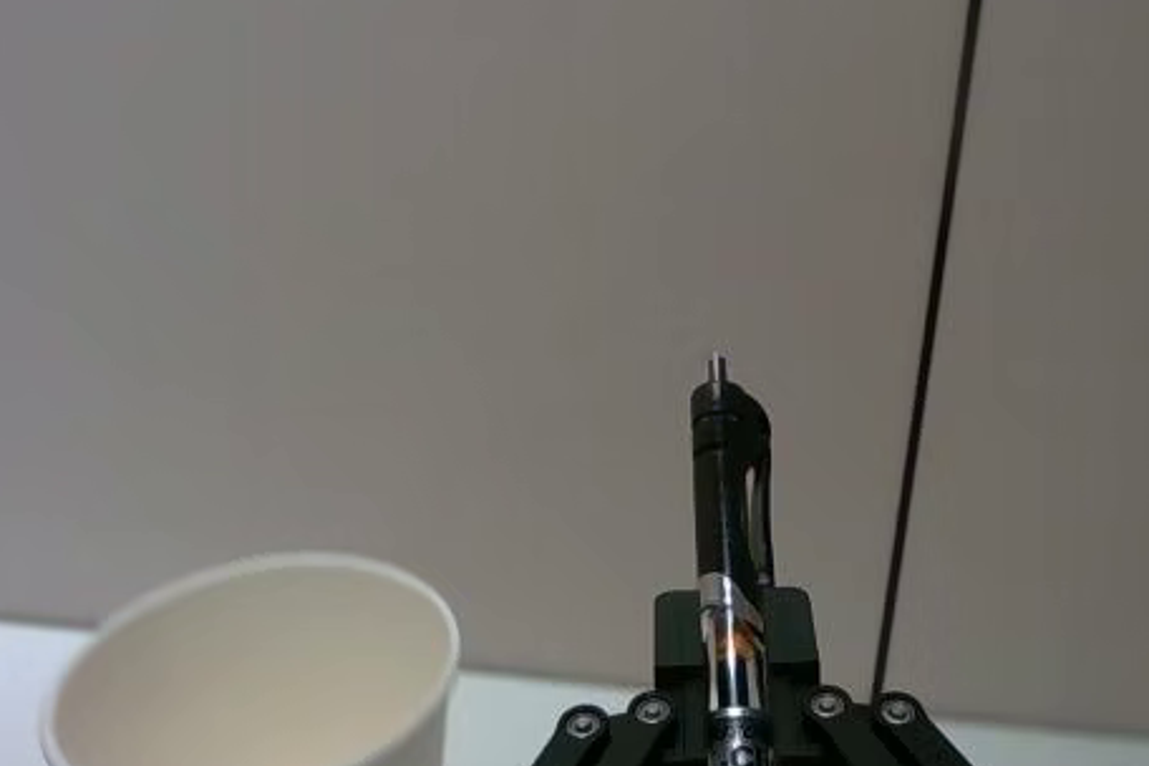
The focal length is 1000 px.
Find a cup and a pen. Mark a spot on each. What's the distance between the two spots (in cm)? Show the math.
Cup: pixel (248, 749), depth ≈ 26.0 cm
Pen: pixel (719, 500), depth ≈ 17.1 cm
Difference across the image ≈ 14.9 cm
Depth difference = 26.0 − 17.1 = 8.9 cm
Distance = √(difference across the image² + depth difference²) = √(14.9² + 8.9²) = 17.4 cm
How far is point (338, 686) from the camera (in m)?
0.262
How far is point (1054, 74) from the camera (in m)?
0.288
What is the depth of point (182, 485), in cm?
37.9
